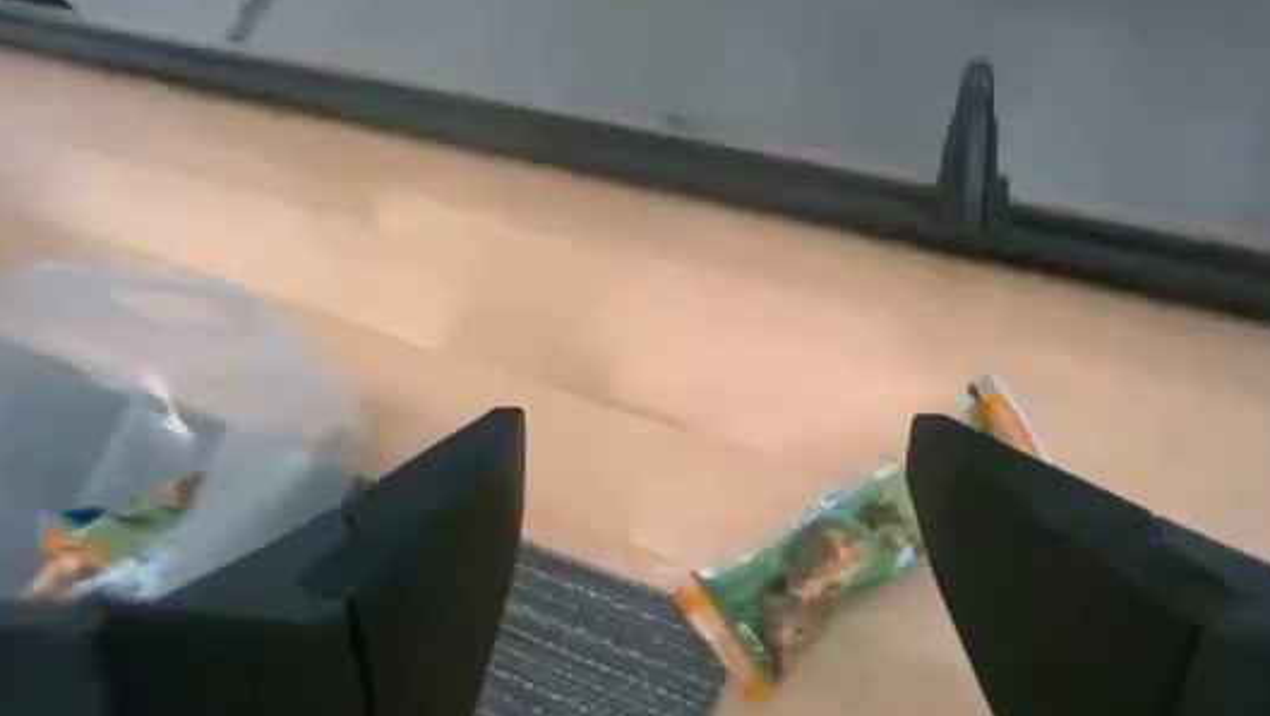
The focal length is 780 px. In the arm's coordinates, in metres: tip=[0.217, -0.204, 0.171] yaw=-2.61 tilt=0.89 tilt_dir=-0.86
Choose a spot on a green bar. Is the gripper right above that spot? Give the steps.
Green bar: at (824, 568)
Spot straight below the gripper: (790, 632)
Offset right in the picture ≈ 0.013 m
Offset up in the picture ≈ 0.019 m
Picture right, in the arm's axes = (cos(yaw), sin(yaw)) = (cos(-2.61), sin(-2.61)) = (-0.862, -0.507)
Picture up, in the arm's axes = (-sin(yaw), cos(yaw)) = (0.507, -0.862)
Move = offset right × picture right + offset up × picture up = 0.013 × (-0.862, -0.507) + 0.019 × (0.507, -0.862) = (-0.002, -0.023) m
New position = tip + move = (0.217, -0.204) + (-0.002, -0.023) = (0.215, -0.227) m
Length of the move = √((-0.002)² + (-0.023)²) = 0.023 m
Lined up (within 0.02 m)? 0.023 ≥ 0.02, so no
